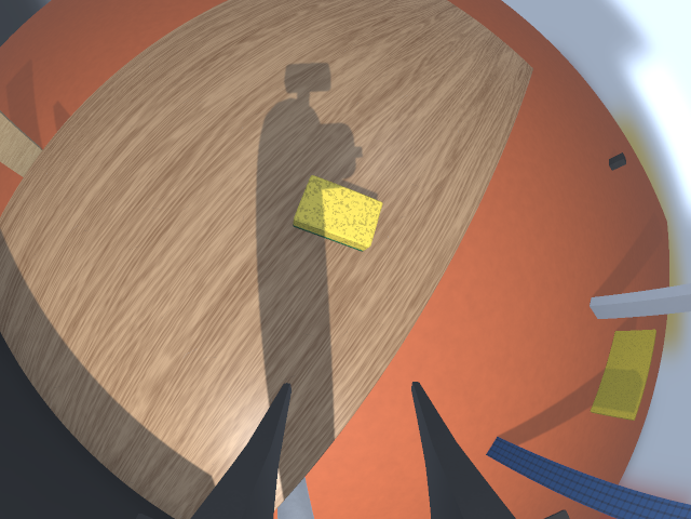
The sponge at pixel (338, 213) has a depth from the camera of 352 mm.
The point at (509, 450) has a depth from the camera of 990 mm.
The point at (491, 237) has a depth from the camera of 1297 mm.
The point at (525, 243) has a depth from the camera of 1356 mm.
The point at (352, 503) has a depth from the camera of 913 mm.
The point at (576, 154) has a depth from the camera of 1745 mm.
